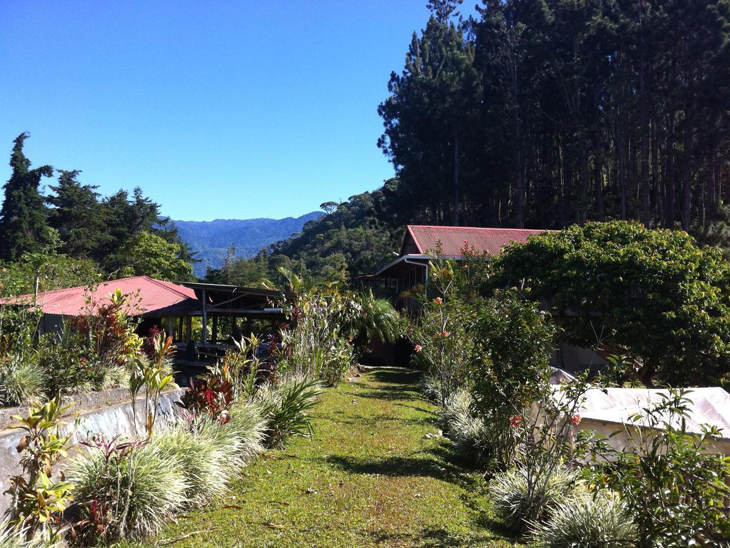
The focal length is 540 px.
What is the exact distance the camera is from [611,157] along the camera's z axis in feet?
108

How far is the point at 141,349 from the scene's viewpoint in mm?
10628

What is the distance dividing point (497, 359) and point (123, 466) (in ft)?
13.1

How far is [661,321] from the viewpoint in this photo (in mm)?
12292

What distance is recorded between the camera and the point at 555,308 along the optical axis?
14200 mm

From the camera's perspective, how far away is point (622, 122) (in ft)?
108

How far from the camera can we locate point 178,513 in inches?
199

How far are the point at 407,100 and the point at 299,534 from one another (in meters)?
39.6

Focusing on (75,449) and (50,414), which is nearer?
(50,414)

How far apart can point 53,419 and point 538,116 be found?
4007 cm

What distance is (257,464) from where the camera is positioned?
675cm

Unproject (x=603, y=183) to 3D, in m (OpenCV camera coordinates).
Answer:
(17.66, -6.70, 39.89)

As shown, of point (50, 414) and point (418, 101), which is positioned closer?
point (50, 414)

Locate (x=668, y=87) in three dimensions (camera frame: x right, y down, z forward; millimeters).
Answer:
(16521, -10123, 29317)

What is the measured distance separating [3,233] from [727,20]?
4923 centimetres

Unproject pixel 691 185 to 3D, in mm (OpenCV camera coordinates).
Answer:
(19872, -5378, 32706)

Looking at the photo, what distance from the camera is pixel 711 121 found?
27004mm

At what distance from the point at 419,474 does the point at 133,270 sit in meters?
33.8

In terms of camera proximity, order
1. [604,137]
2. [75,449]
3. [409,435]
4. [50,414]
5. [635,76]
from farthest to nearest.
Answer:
[604,137], [635,76], [409,435], [75,449], [50,414]

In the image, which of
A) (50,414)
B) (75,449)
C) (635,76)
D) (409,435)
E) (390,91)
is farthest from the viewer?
(390,91)

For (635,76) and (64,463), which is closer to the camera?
(64,463)

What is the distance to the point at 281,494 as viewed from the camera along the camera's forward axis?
5790 millimetres

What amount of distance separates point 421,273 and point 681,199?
67.4 feet
